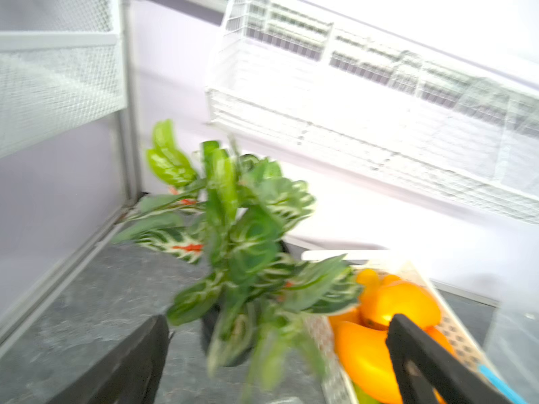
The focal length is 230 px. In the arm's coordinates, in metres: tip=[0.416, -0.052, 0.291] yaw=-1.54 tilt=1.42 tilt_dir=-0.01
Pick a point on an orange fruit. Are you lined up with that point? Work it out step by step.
Orange fruit: at (360, 342)
Spot straight below the gripper: below the image
Offset right in the image ≈ 0.164 m
Offset up in the image ≈ 0.085 m
Image right, in the arm's axes = (cos(yaw), sin(yaw)) = (cos(-1.54), sin(-1.54)) = (0.031, -1.000)
Image up, in the arm's axes = (-sin(yaw), cos(yaw)) = (1.000, 0.031)
Move = offset right × image right + offset up × image up = 0.164 × (0.031, -1.000) + 0.085 × (1.000, 0.031) = (0.090, -0.161) m
Target = tip + move = (0.416, -0.052) + (0.090, -0.161) = (0.506, -0.213) m
Distance to move = √(0.090² + (-0.161)²) = 0.184 m
Lined up (within 0.02 m)? 0.184 ≥ 0.02, so no
